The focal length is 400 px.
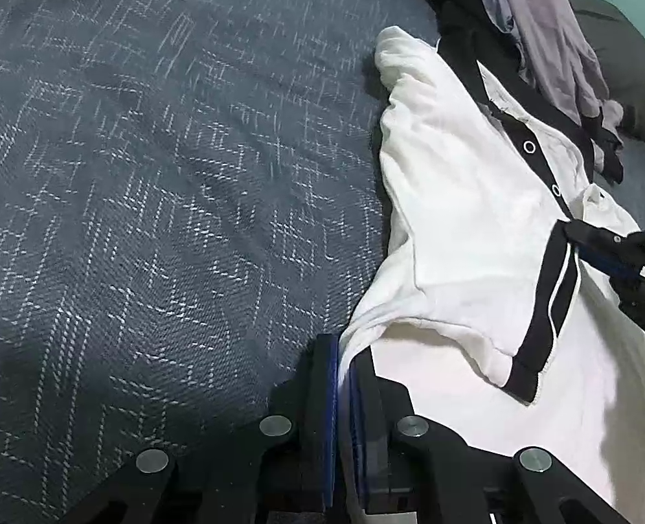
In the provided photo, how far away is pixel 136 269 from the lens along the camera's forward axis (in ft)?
0.342

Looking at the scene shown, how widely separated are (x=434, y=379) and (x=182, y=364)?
8.5 cm

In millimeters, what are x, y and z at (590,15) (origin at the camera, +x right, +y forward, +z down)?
(653, 666, -592)

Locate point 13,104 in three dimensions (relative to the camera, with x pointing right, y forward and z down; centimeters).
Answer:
(-11.1, 10.2, -5.3)

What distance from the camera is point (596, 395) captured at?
190mm

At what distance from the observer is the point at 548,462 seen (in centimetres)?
6.3

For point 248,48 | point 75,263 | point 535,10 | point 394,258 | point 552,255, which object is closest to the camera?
point 75,263

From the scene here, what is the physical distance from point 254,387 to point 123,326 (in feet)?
0.129

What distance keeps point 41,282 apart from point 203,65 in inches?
4.78

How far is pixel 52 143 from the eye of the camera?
106 mm

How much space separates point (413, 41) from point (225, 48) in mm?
114

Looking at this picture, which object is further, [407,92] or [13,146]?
[407,92]

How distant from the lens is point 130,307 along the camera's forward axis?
0.099 m

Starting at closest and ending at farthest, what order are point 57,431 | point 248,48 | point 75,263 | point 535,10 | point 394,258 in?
1. point 57,431
2. point 75,263
3. point 394,258
4. point 248,48
5. point 535,10

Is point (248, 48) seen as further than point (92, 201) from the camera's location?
Yes

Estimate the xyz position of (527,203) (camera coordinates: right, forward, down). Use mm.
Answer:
(129, 225, -35)

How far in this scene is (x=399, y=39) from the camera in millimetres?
213

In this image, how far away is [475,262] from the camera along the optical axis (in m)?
0.169

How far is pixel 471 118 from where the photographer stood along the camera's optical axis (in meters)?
0.208

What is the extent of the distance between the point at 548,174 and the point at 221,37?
0.278m

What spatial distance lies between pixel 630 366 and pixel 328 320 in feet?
0.842

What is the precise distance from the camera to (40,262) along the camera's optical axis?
0.089m

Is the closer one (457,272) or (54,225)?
(54,225)
